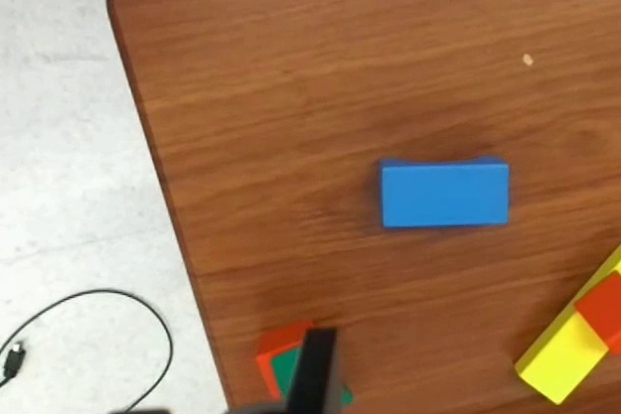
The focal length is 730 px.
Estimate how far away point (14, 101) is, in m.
1.080
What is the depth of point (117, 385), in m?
1.237
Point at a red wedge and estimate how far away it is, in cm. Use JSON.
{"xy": [614, 310], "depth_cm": 37.8}
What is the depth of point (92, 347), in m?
1.211
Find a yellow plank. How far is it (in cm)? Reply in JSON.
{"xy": [560, 364], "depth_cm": 39.9}
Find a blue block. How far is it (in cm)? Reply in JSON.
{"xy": [444, 195], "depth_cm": 36.3}
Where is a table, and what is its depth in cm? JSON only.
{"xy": [257, 110], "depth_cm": 36.9}
